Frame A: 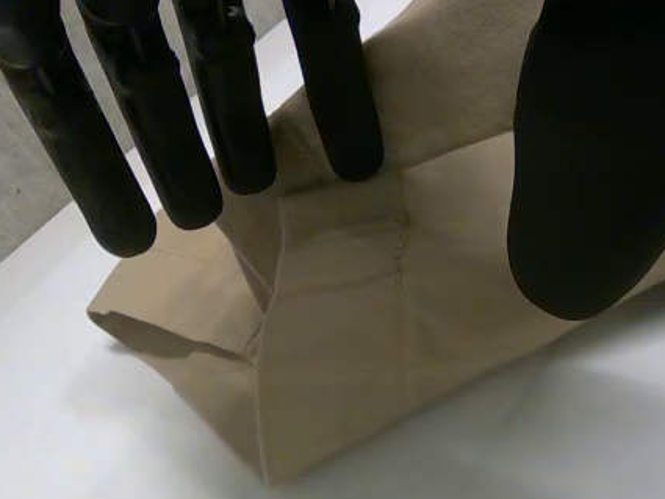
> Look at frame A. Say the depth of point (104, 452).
It's roughly 206 mm from the lens.
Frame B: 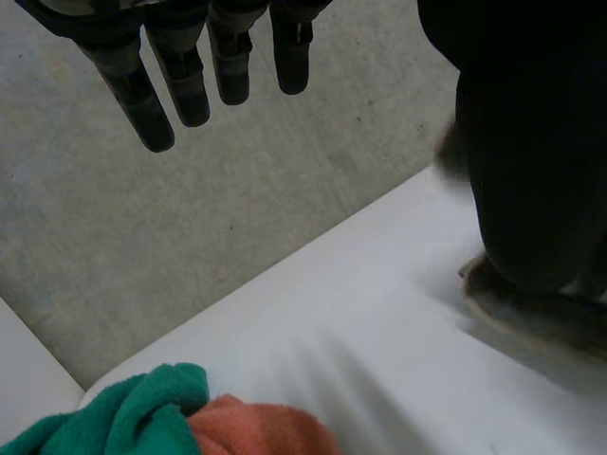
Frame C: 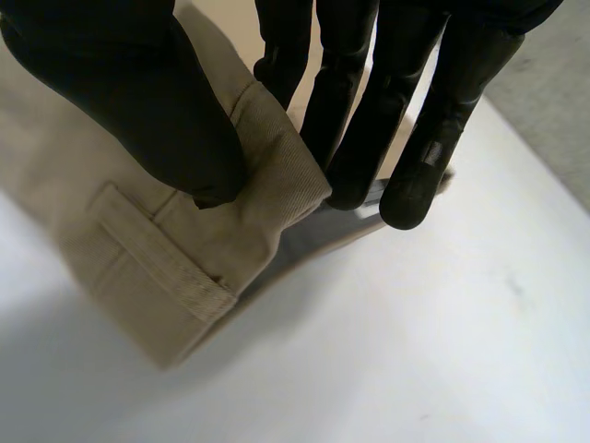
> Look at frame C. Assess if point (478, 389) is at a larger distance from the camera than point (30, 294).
Yes.
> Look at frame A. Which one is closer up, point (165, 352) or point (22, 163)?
Point (165, 352) is nearer.
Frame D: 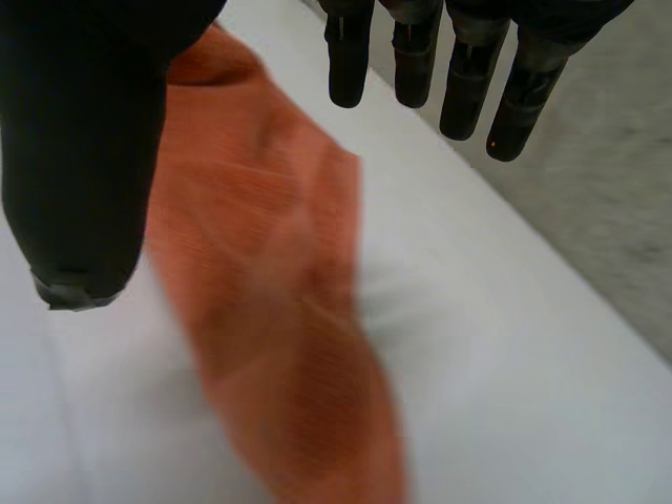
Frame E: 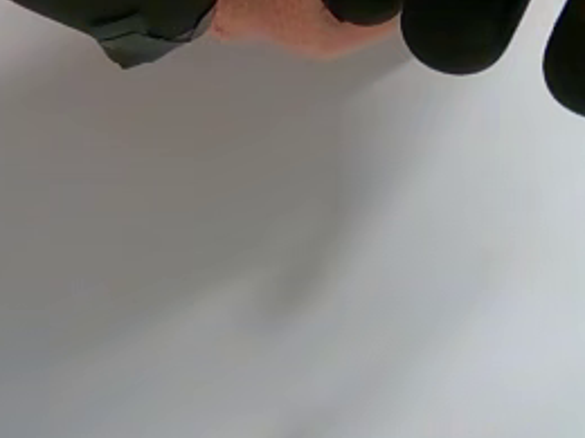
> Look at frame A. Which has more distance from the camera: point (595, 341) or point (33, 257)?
Point (33, 257) is deeper.
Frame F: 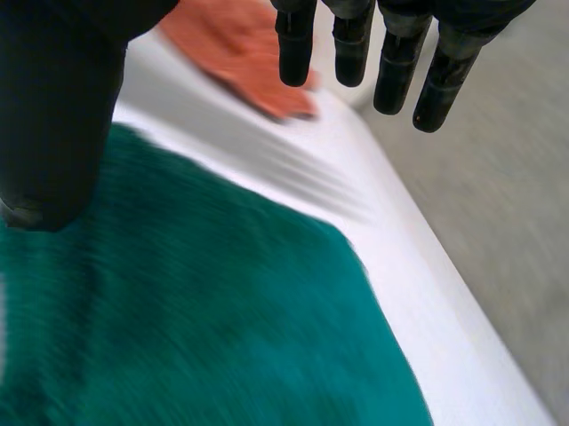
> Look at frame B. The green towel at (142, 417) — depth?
Around 271 mm.
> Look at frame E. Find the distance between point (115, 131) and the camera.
214 mm.
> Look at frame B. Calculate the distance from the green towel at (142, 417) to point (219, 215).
It comes to 419 mm.
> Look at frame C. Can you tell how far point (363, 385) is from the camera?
191 mm.
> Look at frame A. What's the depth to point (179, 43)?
Estimated at 647 mm.
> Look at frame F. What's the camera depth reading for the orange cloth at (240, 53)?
It's 417 mm away.
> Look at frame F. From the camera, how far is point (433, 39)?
Depth: 811 mm.
